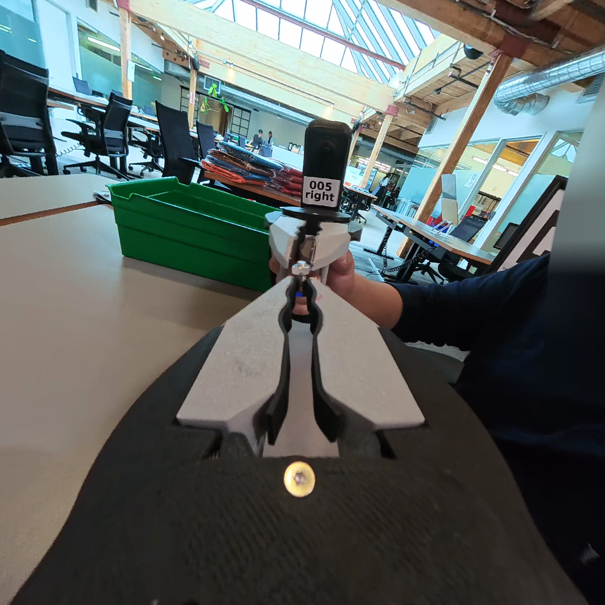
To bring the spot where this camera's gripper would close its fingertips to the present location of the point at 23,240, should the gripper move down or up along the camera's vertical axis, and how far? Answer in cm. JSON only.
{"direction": "up", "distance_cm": 7.1}

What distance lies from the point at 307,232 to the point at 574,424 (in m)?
0.34

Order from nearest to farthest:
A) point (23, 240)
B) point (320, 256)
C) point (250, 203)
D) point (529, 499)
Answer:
point (320, 256) < point (529, 499) < point (23, 240) < point (250, 203)

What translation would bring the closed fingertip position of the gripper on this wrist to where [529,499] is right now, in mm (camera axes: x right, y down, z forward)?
(229, 213, 104)

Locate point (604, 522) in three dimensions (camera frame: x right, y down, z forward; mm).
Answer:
(258, 188, 217)

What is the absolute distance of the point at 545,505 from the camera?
24.6 centimetres

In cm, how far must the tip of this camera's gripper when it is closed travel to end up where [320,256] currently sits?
2.1

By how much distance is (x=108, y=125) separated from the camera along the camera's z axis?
9.615 ft

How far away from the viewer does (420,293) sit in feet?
1.48

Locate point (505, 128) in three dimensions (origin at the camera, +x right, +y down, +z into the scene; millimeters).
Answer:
(3369, -2889, 4211)

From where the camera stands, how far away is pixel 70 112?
3763 mm

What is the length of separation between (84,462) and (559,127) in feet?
18.09

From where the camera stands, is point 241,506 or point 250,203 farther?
point 250,203

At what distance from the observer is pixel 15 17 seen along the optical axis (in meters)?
4.62

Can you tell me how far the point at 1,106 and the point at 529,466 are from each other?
3.34 m

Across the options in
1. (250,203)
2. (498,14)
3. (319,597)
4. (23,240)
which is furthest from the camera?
(498,14)

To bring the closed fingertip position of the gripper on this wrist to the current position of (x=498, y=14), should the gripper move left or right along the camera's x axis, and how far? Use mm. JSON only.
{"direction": "right", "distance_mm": 2351}

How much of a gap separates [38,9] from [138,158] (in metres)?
3.69

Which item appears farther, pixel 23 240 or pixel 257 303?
pixel 23 240

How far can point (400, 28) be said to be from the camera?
4.65m

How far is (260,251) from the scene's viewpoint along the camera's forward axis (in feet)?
1.25

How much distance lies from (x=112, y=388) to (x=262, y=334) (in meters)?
0.20

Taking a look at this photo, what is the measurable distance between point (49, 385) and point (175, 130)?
2425mm

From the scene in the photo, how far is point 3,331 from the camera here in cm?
22.6

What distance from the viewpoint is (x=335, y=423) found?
7.1 centimetres

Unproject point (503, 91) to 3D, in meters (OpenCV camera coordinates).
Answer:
(2.857, -3.000, 3.604)

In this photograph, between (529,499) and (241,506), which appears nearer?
(241,506)
